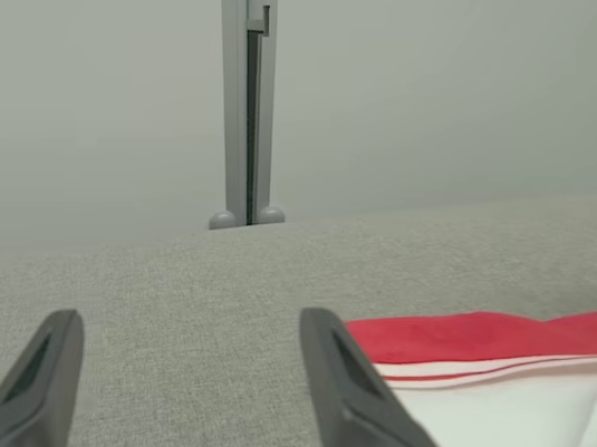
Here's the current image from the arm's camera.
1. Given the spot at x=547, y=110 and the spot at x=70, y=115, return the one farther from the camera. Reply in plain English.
The spot at x=547, y=110, by depth.
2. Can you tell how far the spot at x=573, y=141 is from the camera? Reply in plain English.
Depth: 888 mm.
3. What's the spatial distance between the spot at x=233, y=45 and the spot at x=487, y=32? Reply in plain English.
Approximately 333 mm.
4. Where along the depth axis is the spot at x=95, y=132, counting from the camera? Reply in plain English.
About 684 mm.
